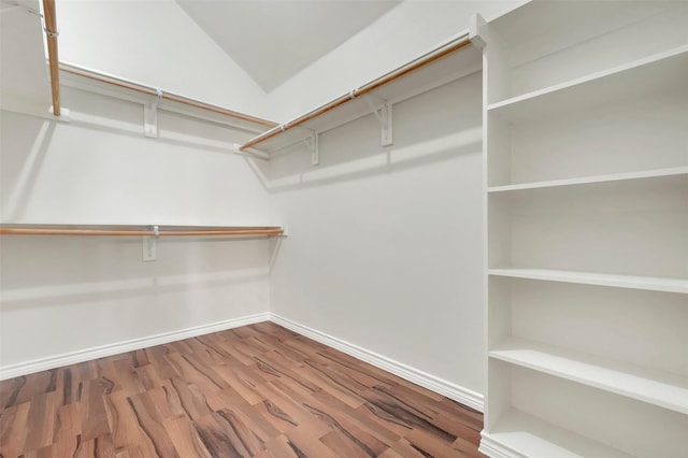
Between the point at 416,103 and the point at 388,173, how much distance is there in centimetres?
43

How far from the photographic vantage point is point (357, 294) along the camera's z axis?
2.11 metres

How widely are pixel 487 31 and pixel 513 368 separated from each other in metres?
1.42

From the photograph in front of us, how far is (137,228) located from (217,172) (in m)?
0.78

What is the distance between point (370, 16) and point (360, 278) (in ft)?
5.60

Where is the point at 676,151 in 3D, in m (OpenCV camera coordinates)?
(1.10, -0.26, 1.01)

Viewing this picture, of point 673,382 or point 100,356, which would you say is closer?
point 673,382

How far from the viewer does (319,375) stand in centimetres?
184

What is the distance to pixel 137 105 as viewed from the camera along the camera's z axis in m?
2.28

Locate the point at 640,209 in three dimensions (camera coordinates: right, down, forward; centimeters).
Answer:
(103, -7, 107)

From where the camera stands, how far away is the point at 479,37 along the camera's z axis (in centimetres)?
118

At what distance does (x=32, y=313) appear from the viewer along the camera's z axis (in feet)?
6.35

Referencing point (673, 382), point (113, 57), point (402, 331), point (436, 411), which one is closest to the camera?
point (673, 382)

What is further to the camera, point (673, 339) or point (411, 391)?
point (411, 391)

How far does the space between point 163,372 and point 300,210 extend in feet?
4.84

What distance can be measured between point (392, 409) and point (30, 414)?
1.75 meters

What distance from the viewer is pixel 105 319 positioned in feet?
7.15

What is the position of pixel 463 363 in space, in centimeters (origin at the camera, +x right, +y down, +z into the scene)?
(60, 68, 155)

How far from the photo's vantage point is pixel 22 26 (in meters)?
1.00

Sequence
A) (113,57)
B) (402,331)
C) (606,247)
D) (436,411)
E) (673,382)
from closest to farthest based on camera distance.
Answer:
1. (673,382)
2. (606,247)
3. (436,411)
4. (402,331)
5. (113,57)

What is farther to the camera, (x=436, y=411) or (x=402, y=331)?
(x=402, y=331)

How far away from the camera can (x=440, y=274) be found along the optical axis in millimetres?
1646

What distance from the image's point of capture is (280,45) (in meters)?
2.45
